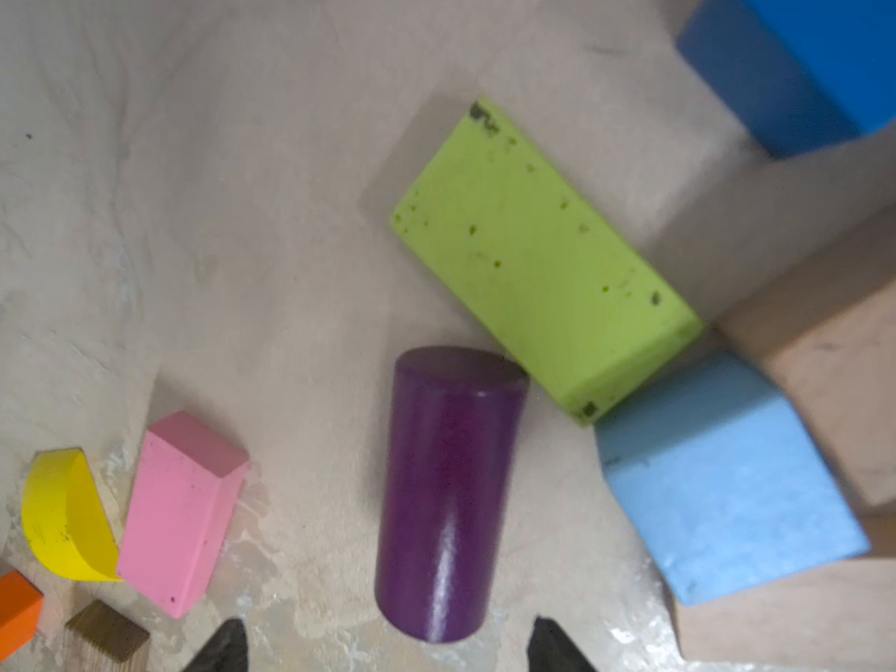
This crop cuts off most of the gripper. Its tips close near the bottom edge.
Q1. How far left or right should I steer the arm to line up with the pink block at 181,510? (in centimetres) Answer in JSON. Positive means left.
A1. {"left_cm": 6.6}

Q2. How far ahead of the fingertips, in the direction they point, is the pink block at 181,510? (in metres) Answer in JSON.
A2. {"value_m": 0.053}

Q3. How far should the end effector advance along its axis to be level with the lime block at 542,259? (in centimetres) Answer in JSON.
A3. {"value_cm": 3.3}

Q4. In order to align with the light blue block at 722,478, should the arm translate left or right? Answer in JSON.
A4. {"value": "right"}

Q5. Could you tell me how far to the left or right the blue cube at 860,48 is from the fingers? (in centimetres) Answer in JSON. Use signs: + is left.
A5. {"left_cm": -6.1}

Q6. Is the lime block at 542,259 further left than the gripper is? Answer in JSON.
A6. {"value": false}

